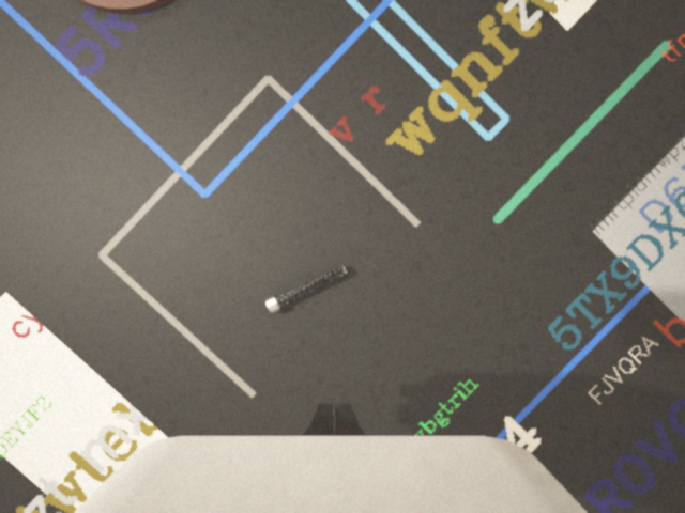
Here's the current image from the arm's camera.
What's the 3D distance the bolt at pixel x=302, y=290 to the surface at x=335, y=135 in cm?
Looks like 8.5 cm.
What's the 3D distance the surface at x=20, y=128 to the surface at x=99, y=211 in cm?
Looks like 5.9 cm.
What's the 3D distance the surface at x=329, y=322 to the surface at x=482, y=358 in cm?
Looks like 8.8 cm.
What's the 3D distance the surface at x=177, y=383 to the surface at x=21, y=239 in cm?
Looks like 11.4 cm.
